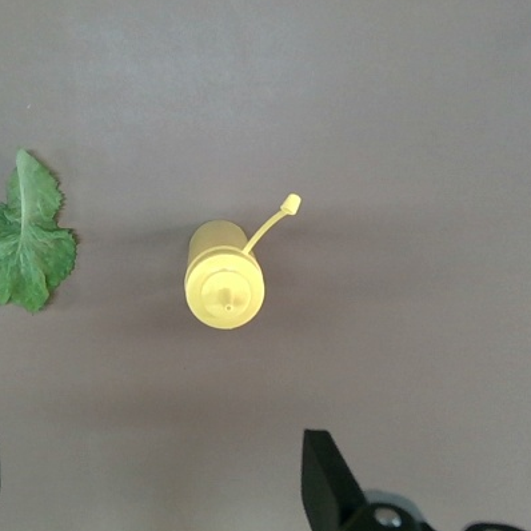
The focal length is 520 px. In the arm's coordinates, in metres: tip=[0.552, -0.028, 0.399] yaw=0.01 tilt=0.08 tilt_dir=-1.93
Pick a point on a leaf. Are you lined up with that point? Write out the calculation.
Leaf: at (19, 255)
Going straight down, the gripper lands at: (187, 241)
Error right in the picture ≈ -0.180 m
Error up in the picture ≈ -0.015 m
Picture right, in the arm's axes = (cos(yaw), sin(yaw)) = (cos(0.01), sin(0.01)) = (1.000, 0.010)
Picture up, in the arm's axes = (-sin(yaw), cos(yaw)) = (-0.010, 1.000)
Move = error right · picture right + error up · picture up = -0.180 · (1.000, 0.010) + (-0.015) · (-0.010, 1.000) = (-0.180, -0.017) m
New position = tip + move = (0.552, -0.028) + (-0.180, -0.017) = (0.372, -0.045) m
Distance to move = √((-0.180)² + (-0.017)²) = 0.181 m
Lined up (within 0.02 m)? 0.181 ≥ 0.02, so no
